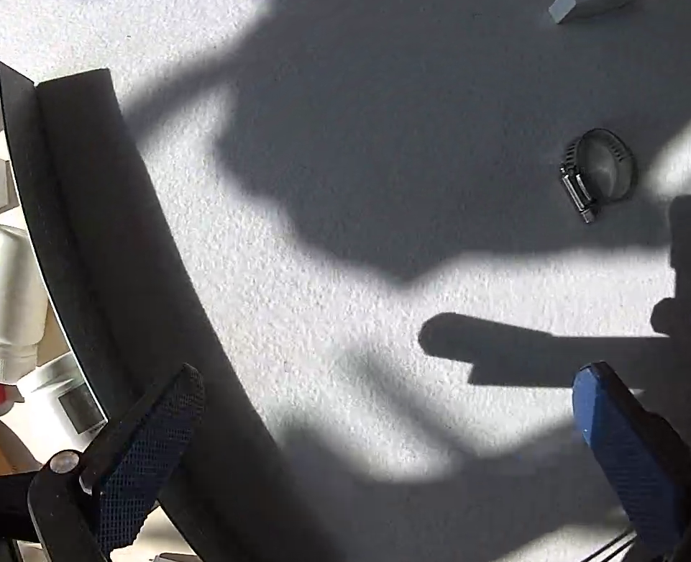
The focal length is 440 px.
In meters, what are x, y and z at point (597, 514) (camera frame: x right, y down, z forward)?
(0.131, 0.131, 0.186)

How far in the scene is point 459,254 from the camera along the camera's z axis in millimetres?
178

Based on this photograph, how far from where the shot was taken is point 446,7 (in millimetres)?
173

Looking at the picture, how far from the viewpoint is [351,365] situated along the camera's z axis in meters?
0.178

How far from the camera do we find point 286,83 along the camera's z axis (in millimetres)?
172

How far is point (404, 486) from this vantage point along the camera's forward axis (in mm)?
181

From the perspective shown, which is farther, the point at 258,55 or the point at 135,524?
the point at 258,55

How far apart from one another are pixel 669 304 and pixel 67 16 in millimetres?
349

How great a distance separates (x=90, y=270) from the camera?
17.2 cm

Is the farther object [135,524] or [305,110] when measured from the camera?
[305,110]

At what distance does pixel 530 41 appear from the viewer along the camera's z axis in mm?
175

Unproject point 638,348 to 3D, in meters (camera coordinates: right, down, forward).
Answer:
(0.143, 0.037, 0.183)

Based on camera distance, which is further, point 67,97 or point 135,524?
point 67,97

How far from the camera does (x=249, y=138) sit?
0.567ft

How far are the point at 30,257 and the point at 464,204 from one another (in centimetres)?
17.9

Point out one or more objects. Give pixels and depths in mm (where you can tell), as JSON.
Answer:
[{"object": "metal clamp ring", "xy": [598, 173]}, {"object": "box", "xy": [37, 170], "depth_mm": 151}, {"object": "white table", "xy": [326, 180], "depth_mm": 175}]

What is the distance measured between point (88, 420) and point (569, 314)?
203mm

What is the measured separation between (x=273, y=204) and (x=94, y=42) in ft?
0.417
